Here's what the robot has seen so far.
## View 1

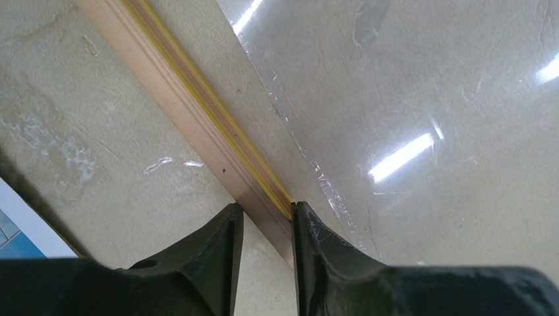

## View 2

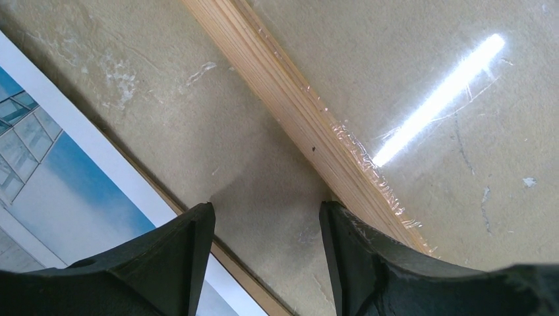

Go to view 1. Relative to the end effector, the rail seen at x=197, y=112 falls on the left.
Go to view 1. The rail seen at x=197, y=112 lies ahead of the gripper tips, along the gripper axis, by 2.3 cm.
